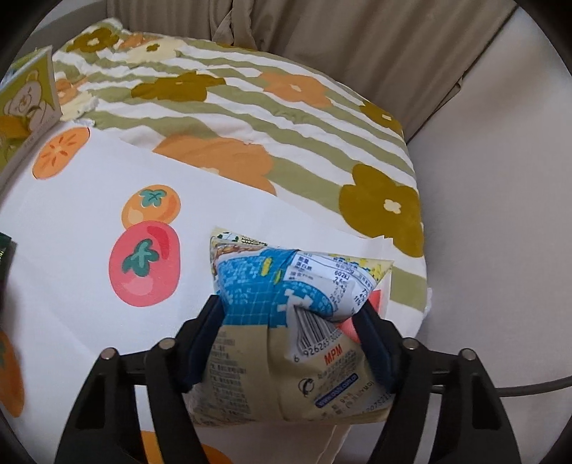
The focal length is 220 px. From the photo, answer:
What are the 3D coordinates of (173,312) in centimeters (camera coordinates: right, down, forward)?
(-6.9, 4.3, 11.6)

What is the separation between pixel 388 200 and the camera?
49.4 centimetres

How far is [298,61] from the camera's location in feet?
2.639

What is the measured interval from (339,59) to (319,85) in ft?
1.070

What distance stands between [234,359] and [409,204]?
0.574m

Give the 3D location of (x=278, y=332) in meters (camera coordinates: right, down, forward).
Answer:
(-0.003, 0.034, 0.079)

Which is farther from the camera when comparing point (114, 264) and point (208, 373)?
point (114, 264)

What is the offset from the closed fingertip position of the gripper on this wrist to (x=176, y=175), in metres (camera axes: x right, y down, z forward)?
(-0.091, -0.091, 0.027)

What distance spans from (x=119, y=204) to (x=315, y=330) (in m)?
0.161

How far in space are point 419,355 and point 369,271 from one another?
4.6 cm

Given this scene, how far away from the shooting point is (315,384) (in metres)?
0.073

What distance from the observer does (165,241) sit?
133 mm

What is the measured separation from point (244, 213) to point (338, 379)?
0.418 feet

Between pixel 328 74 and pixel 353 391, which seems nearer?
pixel 353 391

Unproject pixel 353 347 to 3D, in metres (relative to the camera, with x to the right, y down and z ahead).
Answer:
(0.029, 0.045, 0.083)

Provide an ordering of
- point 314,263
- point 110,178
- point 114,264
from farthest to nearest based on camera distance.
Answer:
point 110,178, point 114,264, point 314,263

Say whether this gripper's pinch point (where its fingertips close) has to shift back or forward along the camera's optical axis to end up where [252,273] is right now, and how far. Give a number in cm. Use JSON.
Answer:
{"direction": "back", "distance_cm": 3.6}

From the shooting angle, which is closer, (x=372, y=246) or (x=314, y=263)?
(x=314, y=263)

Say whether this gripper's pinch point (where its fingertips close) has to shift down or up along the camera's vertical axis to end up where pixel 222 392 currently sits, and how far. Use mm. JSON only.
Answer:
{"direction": "down", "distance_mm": 23}

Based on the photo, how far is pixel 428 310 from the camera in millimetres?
529

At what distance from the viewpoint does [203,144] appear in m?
0.405

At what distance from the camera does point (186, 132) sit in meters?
0.396

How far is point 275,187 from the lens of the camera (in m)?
0.414

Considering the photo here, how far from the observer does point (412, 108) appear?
81.6 cm

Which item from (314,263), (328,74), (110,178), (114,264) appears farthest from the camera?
(328,74)

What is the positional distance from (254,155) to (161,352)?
0.434 m

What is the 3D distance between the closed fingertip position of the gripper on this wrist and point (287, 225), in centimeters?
6.3
